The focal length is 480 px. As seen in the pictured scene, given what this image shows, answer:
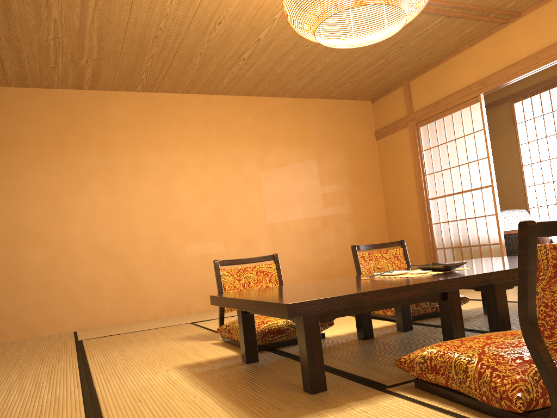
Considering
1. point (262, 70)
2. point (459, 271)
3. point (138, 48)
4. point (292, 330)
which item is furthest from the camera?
point (262, 70)

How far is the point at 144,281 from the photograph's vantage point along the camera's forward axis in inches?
203

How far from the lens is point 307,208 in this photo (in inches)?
237

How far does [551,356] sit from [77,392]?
1.98m

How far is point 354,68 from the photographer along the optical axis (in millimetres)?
5374

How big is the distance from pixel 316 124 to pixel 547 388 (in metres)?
5.30

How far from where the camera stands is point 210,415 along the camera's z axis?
1680 mm

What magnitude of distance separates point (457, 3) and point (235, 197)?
118 inches

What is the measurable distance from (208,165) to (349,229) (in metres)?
2.01

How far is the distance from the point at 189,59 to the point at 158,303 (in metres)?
2.55

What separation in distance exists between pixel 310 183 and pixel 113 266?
101 inches

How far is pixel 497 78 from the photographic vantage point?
471 cm

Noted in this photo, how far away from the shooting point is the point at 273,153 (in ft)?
19.5

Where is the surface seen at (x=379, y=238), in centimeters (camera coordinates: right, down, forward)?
(135, 27, 642)

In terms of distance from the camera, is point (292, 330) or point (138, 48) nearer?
point (292, 330)

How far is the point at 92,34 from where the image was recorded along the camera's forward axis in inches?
156

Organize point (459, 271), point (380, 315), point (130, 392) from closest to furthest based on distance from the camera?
point (130, 392) → point (459, 271) → point (380, 315)

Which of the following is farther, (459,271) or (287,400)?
(459,271)

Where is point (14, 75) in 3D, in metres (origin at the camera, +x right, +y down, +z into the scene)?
(-2.51, -1.36, 4.59)

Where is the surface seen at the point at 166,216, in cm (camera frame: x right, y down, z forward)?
(-124, -2, 531)

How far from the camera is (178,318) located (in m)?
4.96

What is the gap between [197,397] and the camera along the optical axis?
6.33ft

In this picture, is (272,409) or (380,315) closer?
(272,409)
